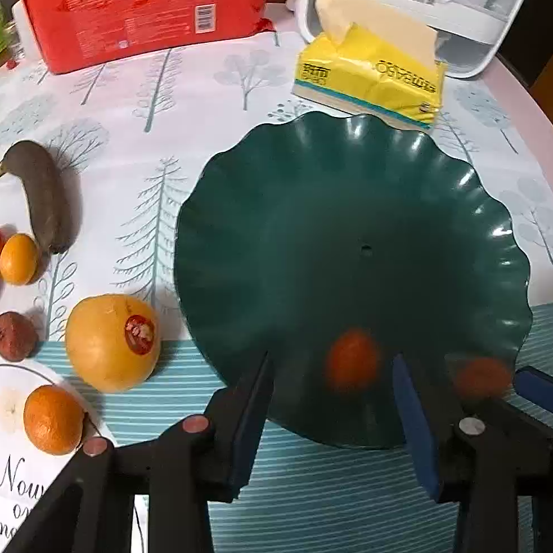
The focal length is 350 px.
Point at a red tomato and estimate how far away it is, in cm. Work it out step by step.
Location: (351, 361)
Edges: (347, 331), (357, 389)
Size in the image = sqrt((357 - 347)^2 + (389 - 331)^2) = 59 px
Real size ≈ 3.5 cm
Distance from the camera = focal length * real size / size in the image = 350 * 3.5 / 59 = 20.8 cm
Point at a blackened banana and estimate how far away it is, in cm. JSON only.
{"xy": [44, 198], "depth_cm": 17.8}
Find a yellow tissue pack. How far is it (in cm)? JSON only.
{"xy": [370, 71], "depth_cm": 25.8}
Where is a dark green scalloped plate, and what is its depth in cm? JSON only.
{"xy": [359, 206], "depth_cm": 24.3}
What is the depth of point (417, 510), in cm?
16.6
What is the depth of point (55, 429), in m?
0.121
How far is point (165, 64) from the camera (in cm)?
29.8
